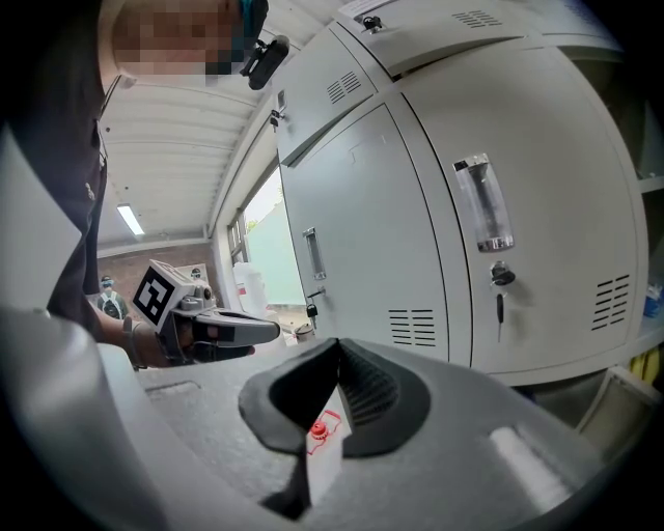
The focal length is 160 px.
Estimate the distance from the camera to the surface at x=362, y=157.
Answer:
22.2 centimetres
How far into the scene is the surface at x=405, y=279, counting from the camera?
Answer:
21.0 centimetres
camera to the surface at x=435, y=333 distance pls
Answer:
18.7 centimetres
Of the surface at x=349, y=268 and the surface at x=215, y=164, which is a longer way from the camera?
Answer:
the surface at x=215, y=164
